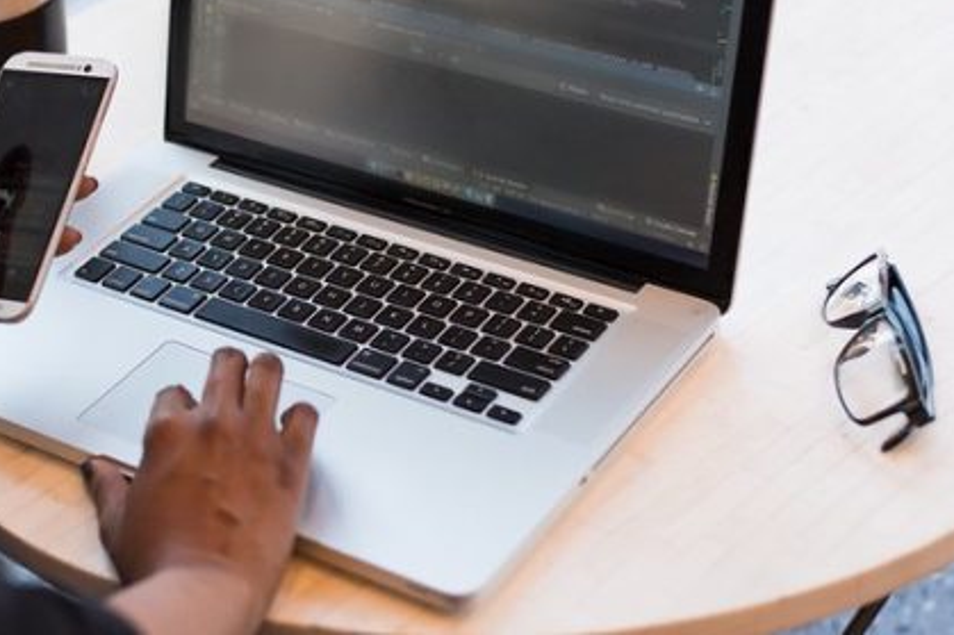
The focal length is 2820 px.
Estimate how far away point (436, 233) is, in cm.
147.5
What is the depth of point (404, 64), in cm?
146.4
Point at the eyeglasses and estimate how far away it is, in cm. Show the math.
Pixel: (880, 349)
Endpoints: (861, 262), (900, 442)
Apparent size = sqrt((900 - 861)^2 + (442 - 262)^2) = 184 px
Real size: about 9.0 cm
Distance from the camera = focal length * real size / apparent size = 2820 * 9.0 / 184 = 137.9 cm
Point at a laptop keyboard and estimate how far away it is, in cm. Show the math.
Pixel: (351, 301)
Endpoints: (110, 242), (574, 360)
Apparent size = sqrt((574 - 110)^2 + (360 - 242)^2) = 479 px
Real size: about 24.2 cm
Distance from the camera = focal length * real size / apparent size = 2820 * 24.2 / 479 = 142.5 cm
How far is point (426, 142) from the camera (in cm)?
147.2
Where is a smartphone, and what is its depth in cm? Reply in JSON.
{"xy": [17, 187], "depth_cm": 143.8}
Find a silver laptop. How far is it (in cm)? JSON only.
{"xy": [422, 146], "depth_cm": 147.4}
